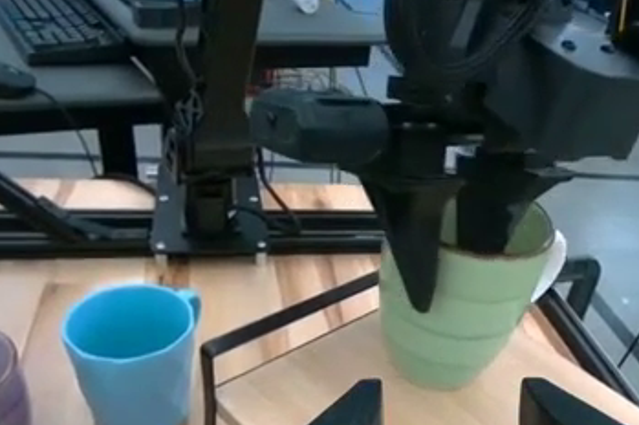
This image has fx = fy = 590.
If the arm reached for the image centre instead of the blue mug seen at <127, 332>, which way would it need to shift to reach the blue mug seen at <127, 332>, right or left?
left
Which should a helper touch first if told to work through the objects from left to right in this photo, the blue mug seen at <127, 332> or the green mug seen at <445, 341>?
the blue mug
Which way should the camera turn, right or left, for the green mug seen at <445, 341> to still be visible after whatever is at the centre of the current view has left the frame?
right
